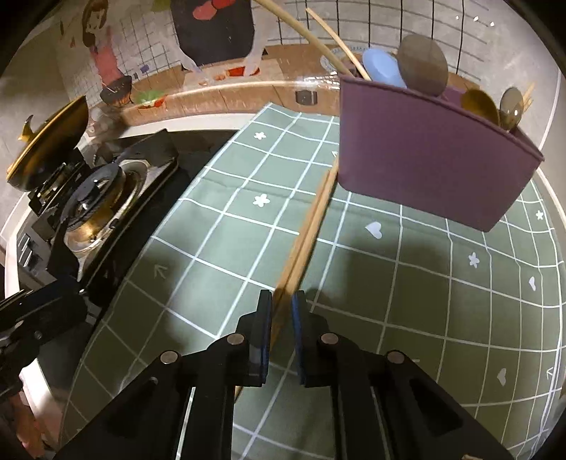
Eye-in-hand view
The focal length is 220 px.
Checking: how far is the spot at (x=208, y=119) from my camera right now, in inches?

13.0 inches

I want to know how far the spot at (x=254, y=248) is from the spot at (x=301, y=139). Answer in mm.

161 millimetres

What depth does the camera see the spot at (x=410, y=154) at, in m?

0.134 metres

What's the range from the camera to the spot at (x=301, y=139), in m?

0.249 metres

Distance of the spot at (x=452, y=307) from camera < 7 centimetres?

nope

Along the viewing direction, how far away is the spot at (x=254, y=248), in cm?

16.5 centimetres

